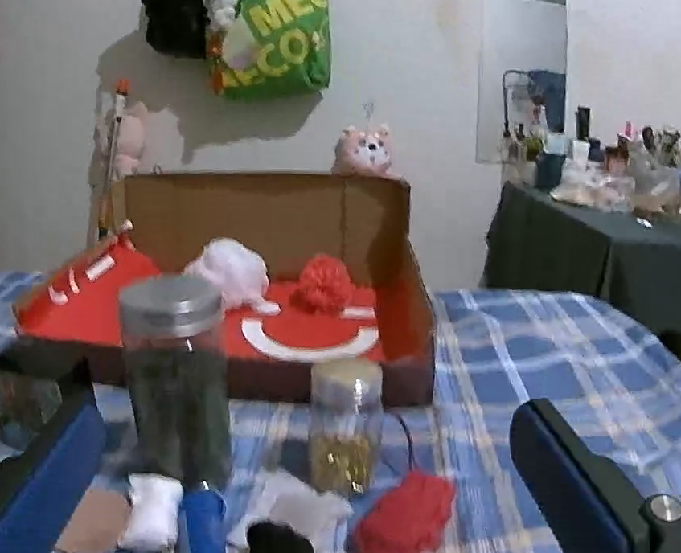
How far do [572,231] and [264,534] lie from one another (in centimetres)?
94.8

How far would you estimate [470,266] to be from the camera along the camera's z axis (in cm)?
154.0

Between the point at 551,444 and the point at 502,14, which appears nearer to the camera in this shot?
the point at 551,444

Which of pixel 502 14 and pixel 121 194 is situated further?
pixel 502 14

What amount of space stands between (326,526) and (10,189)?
1.74 meters

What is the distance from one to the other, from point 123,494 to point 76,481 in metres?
0.21

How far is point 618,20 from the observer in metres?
1.27

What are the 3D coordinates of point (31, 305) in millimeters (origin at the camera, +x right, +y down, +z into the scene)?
(-275, 28, 379)

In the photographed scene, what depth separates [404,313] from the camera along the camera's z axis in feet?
1.59

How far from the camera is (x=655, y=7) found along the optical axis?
124.4 centimetres

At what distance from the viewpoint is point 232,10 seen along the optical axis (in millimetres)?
1117

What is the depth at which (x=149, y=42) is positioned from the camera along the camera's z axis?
1224mm

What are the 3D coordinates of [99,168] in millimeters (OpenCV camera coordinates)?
(-779, -350, 1436)

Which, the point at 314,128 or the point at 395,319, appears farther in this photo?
the point at 314,128

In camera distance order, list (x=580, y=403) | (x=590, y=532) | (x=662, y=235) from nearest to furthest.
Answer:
(x=590, y=532), (x=580, y=403), (x=662, y=235)

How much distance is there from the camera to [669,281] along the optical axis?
828mm

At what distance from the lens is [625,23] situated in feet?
4.17

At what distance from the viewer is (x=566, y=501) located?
0.267 feet

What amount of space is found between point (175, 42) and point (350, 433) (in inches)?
49.80

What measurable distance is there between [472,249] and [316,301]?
1.09 meters

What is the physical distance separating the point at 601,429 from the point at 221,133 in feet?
4.36

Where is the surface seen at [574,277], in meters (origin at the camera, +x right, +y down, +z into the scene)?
(0.490, 0.005, 0.951)

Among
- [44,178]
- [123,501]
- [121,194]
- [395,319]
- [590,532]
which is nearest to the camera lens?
[590,532]
